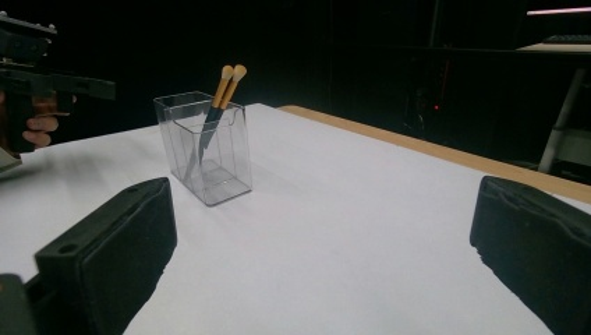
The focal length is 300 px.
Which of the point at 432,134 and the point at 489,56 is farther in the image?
the point at 432,134

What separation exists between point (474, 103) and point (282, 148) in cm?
151.4

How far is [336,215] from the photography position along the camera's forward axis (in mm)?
313

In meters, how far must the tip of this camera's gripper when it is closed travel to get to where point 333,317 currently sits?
0.134

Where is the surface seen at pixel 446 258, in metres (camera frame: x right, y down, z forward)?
(0.127, 0.076, 0.252)

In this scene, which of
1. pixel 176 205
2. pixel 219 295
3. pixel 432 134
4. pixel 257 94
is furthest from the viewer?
pixel 432 134

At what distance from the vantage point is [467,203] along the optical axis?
0.328 metres

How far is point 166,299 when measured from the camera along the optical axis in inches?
8.77

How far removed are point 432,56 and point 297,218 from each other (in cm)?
104.5

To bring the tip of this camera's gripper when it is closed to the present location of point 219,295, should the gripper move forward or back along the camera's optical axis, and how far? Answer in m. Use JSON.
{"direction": "forward", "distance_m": 0.113}

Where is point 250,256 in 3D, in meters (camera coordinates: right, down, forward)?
(-0.039, 0.077, 0.262)

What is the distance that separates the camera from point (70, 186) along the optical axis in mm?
386

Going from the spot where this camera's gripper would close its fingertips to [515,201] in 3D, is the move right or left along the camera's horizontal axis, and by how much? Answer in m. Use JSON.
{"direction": "right", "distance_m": 0.040}

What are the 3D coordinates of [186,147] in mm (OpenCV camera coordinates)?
(-116, -22, 323)

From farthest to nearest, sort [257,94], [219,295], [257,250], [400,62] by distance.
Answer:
[400,62] > [257,94] > [257,250] > [219,295]

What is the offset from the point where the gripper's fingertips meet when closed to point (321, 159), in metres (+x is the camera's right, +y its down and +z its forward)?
(0.029, -0.018, 0.329)

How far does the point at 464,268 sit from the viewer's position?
0.793 ft

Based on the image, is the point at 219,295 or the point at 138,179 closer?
the point at 219,295

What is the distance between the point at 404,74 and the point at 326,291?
1503 millimetres

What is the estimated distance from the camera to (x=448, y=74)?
1868 millimetres

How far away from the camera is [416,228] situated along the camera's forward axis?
0.953ft

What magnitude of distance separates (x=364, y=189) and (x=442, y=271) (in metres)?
0.138

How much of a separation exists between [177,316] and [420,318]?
16.6 centimetres

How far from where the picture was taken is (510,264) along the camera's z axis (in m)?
0.068

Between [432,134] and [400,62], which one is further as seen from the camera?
[432,134]

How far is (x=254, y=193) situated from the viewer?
35.9 cm
